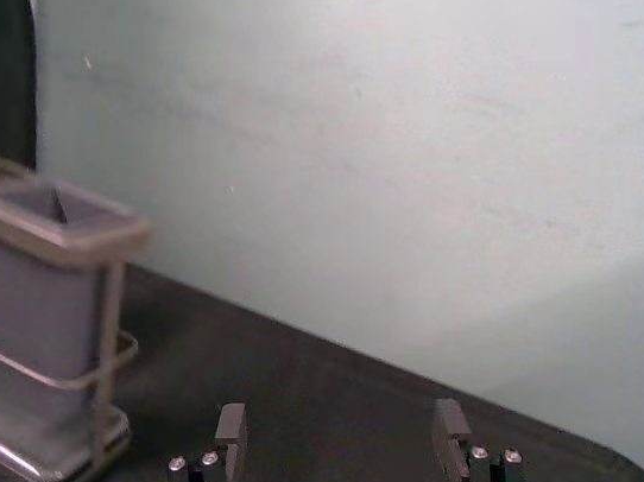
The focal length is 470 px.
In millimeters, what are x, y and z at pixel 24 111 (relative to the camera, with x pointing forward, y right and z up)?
(838, -547, 239)

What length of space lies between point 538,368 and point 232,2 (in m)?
0.755

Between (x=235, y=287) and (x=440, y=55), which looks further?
(x=235, y=287)

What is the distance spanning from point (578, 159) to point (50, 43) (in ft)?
2.966

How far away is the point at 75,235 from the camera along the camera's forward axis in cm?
21.7

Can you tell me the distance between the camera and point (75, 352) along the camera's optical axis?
0.818 feet

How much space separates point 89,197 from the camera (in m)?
0.264

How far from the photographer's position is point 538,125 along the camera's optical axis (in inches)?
25.86

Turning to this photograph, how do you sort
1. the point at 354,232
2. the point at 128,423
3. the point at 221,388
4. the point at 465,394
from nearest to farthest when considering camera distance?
1. the point at 128,423
2. the point at 221,388
3. the point at 465,394
4. the point at 354,232

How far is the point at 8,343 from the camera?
0.833 ft

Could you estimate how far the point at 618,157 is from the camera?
63.9 cm

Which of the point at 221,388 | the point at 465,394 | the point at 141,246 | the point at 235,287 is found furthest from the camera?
the point at 235,287

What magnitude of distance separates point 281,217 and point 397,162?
218mm

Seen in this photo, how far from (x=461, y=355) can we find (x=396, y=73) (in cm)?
46.3

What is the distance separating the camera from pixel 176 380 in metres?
0.389

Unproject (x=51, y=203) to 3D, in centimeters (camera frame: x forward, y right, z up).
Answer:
(27.0, -16.0, 2.2)

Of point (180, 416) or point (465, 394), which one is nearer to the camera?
point (180, 416)

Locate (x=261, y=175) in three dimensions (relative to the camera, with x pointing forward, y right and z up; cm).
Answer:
(79.3, -10.2, 11.2)

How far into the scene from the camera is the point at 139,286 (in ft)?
1.668

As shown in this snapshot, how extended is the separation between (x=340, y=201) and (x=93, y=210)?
1.746 feet

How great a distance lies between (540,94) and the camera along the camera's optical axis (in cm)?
64.6

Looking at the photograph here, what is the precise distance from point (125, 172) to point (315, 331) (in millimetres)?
462

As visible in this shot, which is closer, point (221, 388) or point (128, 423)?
point (128, 423)
